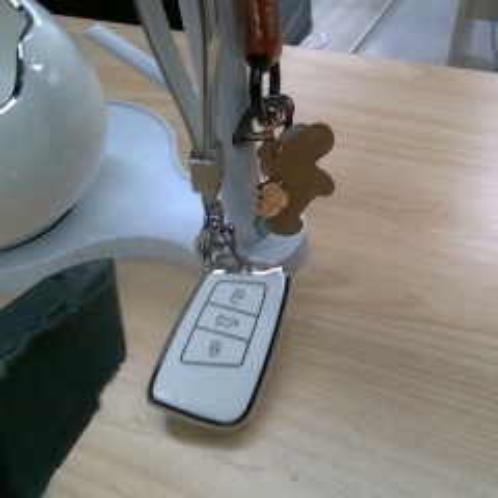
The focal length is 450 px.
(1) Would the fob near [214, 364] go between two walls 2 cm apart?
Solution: no
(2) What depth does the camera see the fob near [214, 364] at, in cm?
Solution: About 16.4 cm.
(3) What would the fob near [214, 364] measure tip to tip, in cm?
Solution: My estimate is 5.9 cm.
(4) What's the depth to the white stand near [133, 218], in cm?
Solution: About 23.4 cm from the camera.
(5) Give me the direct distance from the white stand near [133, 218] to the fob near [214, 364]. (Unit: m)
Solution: My estimate is 0.107 m.
